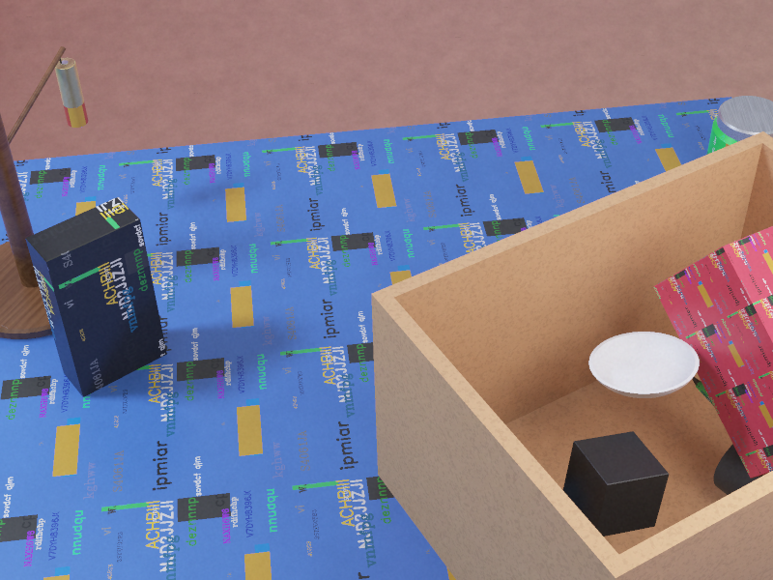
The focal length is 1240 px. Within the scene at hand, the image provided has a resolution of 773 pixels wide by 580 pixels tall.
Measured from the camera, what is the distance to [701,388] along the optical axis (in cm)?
105.4

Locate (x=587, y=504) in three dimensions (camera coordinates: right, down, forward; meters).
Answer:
(0.152, 0.161, 0.938)

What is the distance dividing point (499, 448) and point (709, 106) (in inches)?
31.61

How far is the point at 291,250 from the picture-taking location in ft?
4.358

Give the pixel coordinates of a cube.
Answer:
(615, 482)

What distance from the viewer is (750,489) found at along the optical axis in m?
0.812

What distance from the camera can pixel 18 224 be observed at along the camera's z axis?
1217 mm

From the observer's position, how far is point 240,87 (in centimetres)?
274.7

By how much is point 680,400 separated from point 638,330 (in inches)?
3.00

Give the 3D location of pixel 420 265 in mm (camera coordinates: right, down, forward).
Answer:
(36, -26, 1308)

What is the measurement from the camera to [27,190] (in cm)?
141.2

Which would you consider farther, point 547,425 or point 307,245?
point 307,245

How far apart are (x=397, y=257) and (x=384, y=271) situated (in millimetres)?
25

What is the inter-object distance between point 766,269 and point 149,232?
26.63 inches

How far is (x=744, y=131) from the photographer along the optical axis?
1300 mm

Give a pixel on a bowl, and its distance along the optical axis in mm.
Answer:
(644, 363), 1028 mm

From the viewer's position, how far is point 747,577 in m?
0.879

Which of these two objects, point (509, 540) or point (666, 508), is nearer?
point (509, 540)

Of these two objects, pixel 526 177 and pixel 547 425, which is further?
pixel 526 177
